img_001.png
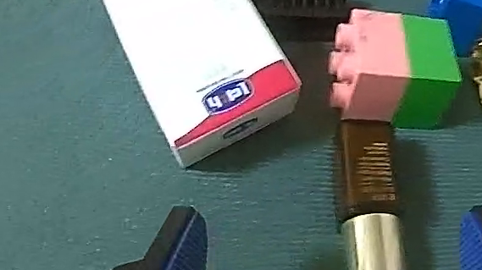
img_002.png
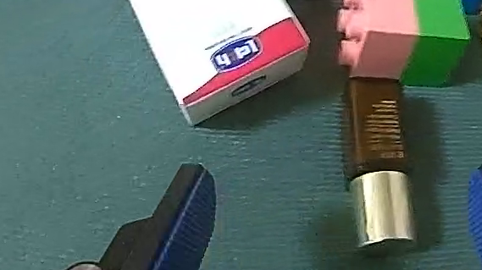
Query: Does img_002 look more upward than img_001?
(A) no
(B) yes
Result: A
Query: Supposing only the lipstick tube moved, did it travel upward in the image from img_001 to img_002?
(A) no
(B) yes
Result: B
